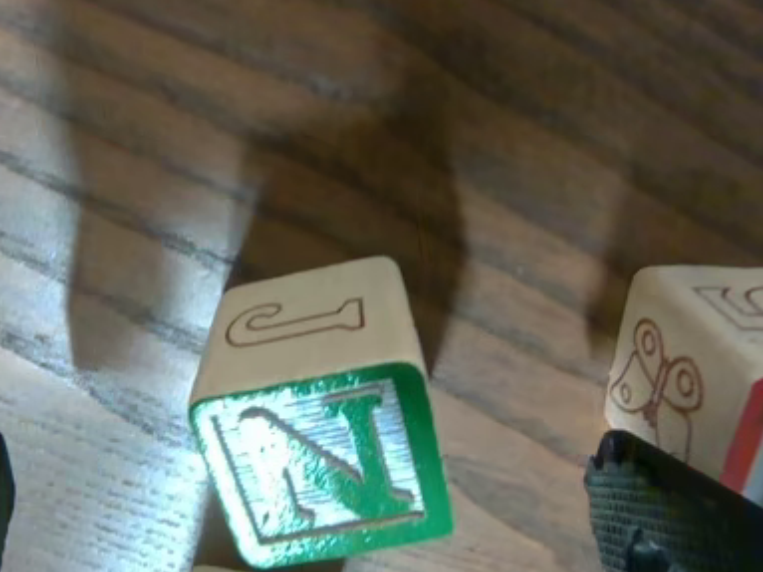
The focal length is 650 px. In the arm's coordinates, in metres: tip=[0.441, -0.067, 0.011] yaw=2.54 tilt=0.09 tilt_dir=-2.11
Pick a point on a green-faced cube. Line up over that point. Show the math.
Green-faced cube: pixel (313, 425)
Where the gripper would land: (287, 468)
Error right in the image ≈ 0.004 m
Error up in the image ≈ 0.016 m
Image right, in the arm's axes = (cos(yaw), sin(yaw)) = (cos(2.54), sin(2.54)) = (-0.824, 0.566)
Image up, in the arm's axes = (-sin(yaw), cos(yaw)) = (-0.566, -0.824)
Move = error right × image right + error up × image up = 0.004 × (-0.824, 0.566) + 0.016 × (-0.566, -0.824) = (-0.012, -0.011) m
Target = tip + move = (0.441, -0.067) + (-0.012, -0.011) = (0.429, -0.078) m
Distance to move = √((-0.012)² + (-0.011)²) = 0.016 m
Lined up before moving (within 0.02 m)? 0.016 < 0.02, so yes
